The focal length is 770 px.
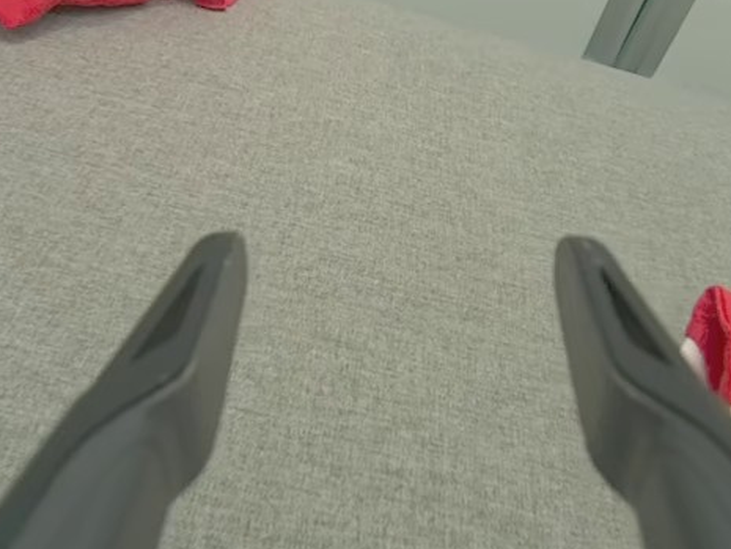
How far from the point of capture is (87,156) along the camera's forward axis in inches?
10.09

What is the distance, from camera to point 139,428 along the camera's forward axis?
0.253ft

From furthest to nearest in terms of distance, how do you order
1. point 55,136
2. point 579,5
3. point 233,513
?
point 579,5
point 55,136
point 233,513

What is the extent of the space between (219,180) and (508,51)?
21.5 cm

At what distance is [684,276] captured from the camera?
0.931 ft

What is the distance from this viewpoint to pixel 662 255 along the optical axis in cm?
28.9

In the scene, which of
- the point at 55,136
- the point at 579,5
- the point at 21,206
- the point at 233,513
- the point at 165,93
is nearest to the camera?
the point at 233,513

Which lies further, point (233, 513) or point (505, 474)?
point (505, 474)

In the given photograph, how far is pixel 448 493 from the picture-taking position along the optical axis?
0.660ft

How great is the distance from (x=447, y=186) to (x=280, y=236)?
0.243 ft

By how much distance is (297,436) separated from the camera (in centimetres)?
20.2

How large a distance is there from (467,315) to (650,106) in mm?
217

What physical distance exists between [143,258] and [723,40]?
2.166 feet

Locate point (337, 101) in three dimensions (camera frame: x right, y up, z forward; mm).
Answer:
(-12, 72, 315)

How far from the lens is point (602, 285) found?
9.2 cm

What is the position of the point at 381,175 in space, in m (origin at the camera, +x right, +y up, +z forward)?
(0.006, 0.037, 0.284)

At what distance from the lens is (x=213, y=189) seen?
0.26 meters

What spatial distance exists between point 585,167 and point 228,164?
0.500ft

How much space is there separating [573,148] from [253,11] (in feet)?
0.54

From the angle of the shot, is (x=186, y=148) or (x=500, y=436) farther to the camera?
(x=186, y=148)

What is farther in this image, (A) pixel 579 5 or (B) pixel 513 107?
(A) pixel 579 5

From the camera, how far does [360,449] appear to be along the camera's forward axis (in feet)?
0.67

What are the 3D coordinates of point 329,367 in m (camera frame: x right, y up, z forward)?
(-0.010, -0.026, 0.218)
